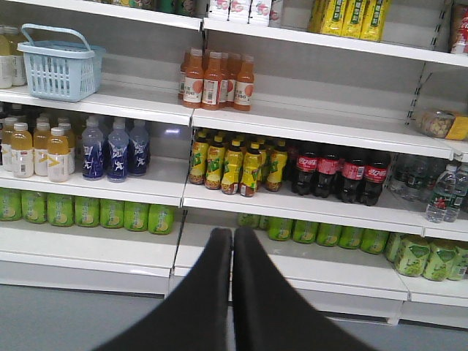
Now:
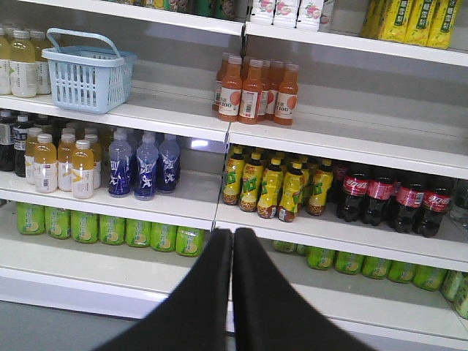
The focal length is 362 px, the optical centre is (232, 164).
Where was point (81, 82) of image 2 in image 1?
[55, 73]
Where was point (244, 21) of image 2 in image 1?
[203, 17]
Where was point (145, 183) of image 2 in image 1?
[118, 167]
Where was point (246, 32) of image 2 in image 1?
[205, 27]
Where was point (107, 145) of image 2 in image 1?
[79, 133]
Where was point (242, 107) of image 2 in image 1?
[204, 95]
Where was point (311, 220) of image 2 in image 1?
[269, 195]
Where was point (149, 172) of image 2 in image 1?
[121, 156]
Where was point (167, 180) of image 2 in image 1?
[138, 163]
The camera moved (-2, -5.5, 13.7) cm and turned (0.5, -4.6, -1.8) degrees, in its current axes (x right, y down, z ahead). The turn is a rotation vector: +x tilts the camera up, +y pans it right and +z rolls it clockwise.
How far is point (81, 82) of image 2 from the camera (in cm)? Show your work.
Same point in image 1: (55, 73)
Lens distortion: small
Without the rotation = (55, 73) rotated by (-0.5, 4.6, 1.8) degrees = (93, 75)
Disparity in x = 93 − 81 = 12 px
Pixels from centre = 93 − 232 = -139 px
Depth = (focal length × move right − pixels from centre × move ahead) / disparity = (362 × (-2) − (-139) × 13.7) / 12 = (-724 − (-1904.3)) / 12 = 1180.3 / 12 = 98.4 cm
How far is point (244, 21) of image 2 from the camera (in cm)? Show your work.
Same point in image 1: (203, 17)
Lens distortion: small
Without the rotation = (203, 17) rotated by (-0.5, 4.6, 1.8) degrees = (237, 21)
Disparity in x = 237 − 244 = -7 px, too small to triangulate
Depth by eye ≈ 123.8 cm
